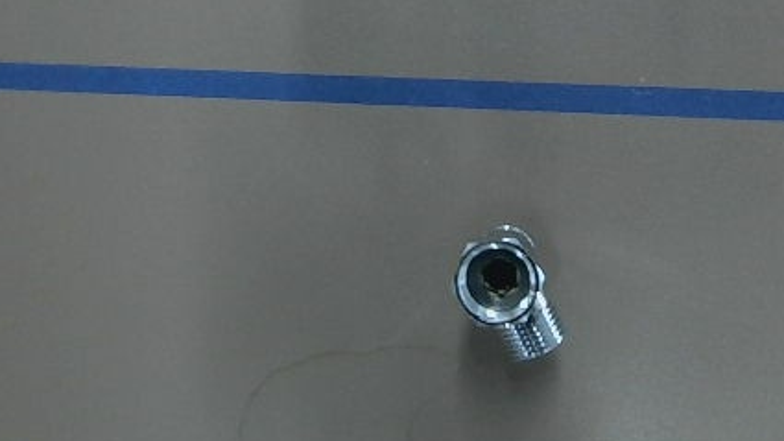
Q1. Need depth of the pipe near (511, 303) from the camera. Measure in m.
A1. roughly 0.246 meters

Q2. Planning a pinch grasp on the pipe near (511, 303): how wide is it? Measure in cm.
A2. roughly 2.4 centimeters

